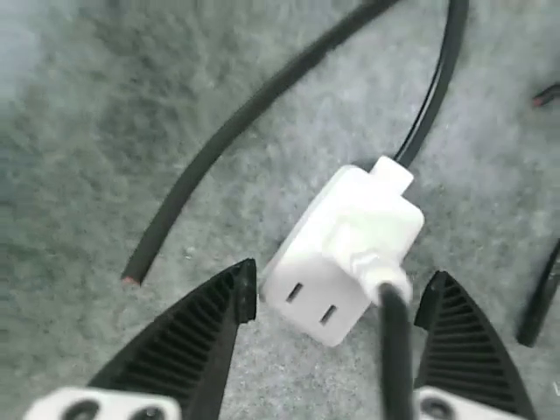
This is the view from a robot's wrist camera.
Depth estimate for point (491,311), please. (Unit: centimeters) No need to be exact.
14 cm, roughly.
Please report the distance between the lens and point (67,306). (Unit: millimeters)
147 mm from the camera.
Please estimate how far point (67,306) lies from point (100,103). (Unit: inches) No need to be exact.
approx 3 in
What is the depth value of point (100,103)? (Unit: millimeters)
Close to 131 mm.
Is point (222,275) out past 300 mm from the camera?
No.
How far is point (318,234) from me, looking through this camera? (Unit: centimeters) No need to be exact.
Maybe 12 cm.
